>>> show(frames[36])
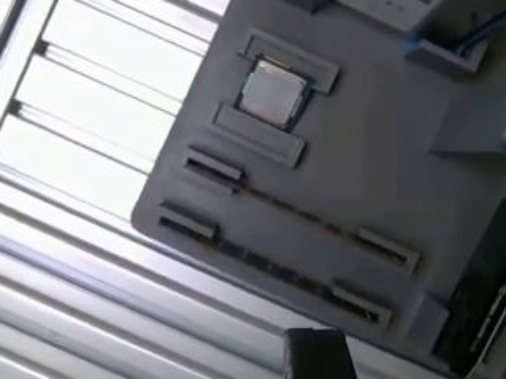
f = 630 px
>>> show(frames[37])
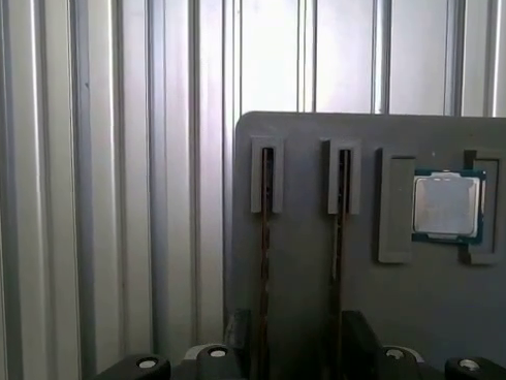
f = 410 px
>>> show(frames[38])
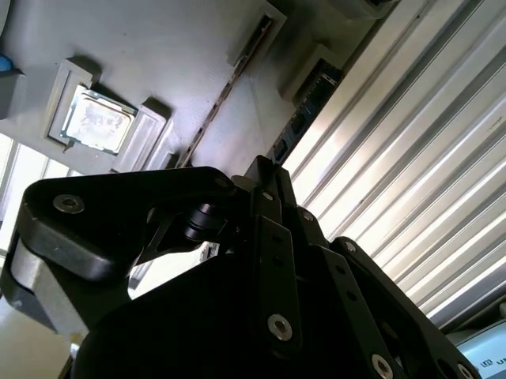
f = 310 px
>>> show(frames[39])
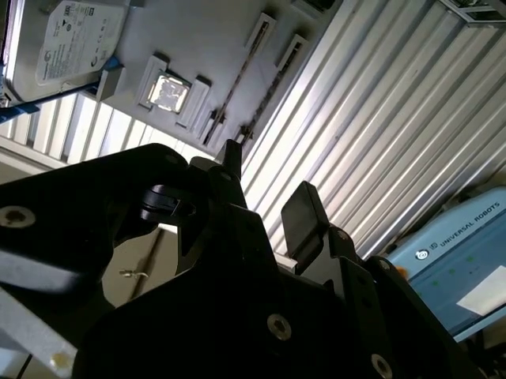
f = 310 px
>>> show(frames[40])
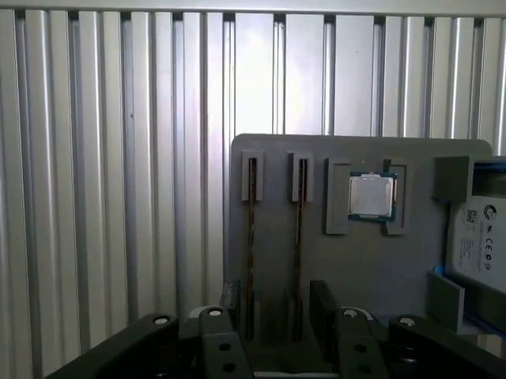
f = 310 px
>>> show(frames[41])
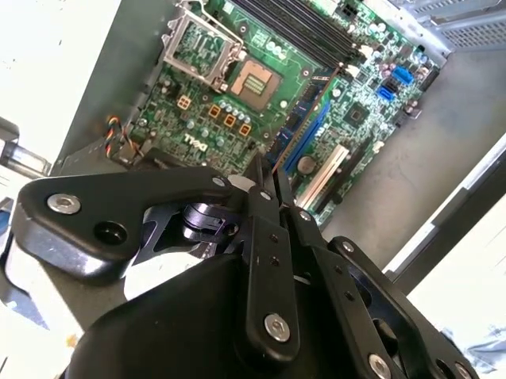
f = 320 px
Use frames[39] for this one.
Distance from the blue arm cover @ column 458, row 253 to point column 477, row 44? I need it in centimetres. 25.0
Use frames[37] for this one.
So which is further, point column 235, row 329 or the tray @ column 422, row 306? tray @ column 422, row 306
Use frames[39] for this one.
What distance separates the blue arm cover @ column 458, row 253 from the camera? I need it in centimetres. 40.1
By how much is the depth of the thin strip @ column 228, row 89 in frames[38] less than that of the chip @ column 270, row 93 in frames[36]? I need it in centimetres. 17.1
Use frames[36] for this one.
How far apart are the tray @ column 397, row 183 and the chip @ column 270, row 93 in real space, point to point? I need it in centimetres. 9.2
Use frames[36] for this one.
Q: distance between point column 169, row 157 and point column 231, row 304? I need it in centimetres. 9.6
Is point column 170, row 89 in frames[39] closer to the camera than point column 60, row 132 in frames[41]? no
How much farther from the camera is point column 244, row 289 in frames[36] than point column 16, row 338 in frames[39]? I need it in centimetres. 32.4
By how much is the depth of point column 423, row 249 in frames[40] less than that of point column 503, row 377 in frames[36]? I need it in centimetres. 13.6
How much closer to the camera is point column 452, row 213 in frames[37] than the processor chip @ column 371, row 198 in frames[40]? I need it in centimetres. 3.6
